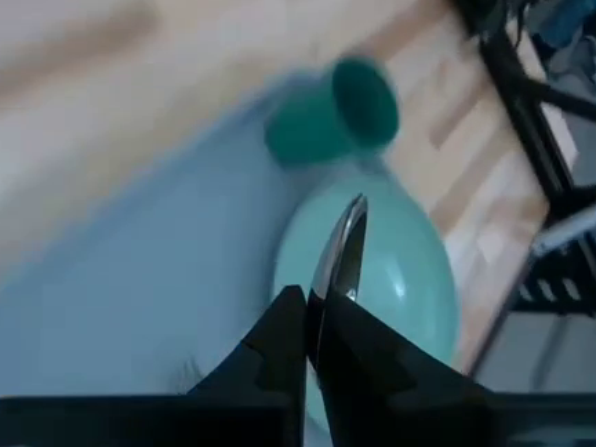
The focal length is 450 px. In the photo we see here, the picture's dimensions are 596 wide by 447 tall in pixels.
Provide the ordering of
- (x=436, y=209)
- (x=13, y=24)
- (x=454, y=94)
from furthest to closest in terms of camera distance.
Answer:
1. (x=454, y=94)
2. (x=436, y=209)
3. (x=13, y=24)

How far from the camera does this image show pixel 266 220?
1.320 feet

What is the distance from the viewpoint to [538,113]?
74.9cm

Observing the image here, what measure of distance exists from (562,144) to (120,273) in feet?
2.595

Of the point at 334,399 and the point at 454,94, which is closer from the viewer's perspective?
the point at 334,399

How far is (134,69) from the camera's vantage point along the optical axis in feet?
1.130

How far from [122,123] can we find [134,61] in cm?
5.4

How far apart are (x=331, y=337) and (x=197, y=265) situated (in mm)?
282

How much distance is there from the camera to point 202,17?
392mm

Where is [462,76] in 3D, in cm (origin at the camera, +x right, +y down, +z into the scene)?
(23.7, -21.2, 66.4)

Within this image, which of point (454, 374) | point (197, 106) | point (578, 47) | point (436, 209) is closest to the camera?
point (454, 374)

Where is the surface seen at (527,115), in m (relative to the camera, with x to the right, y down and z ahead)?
(0.365, -0.172, 0.737)

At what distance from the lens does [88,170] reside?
0.312 meters

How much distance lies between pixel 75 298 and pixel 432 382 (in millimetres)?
287

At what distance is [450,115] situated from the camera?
627mm

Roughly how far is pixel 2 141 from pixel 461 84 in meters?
0.589

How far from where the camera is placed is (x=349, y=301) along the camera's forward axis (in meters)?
0.095

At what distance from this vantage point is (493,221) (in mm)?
660

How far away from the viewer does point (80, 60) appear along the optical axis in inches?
12.55

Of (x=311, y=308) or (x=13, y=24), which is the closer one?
(x=311, y=308)

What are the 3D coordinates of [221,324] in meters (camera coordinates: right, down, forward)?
(-0.063, 0.083, 0.359)

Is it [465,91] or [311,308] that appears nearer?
[311,308]

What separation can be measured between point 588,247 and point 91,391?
32.51 inches
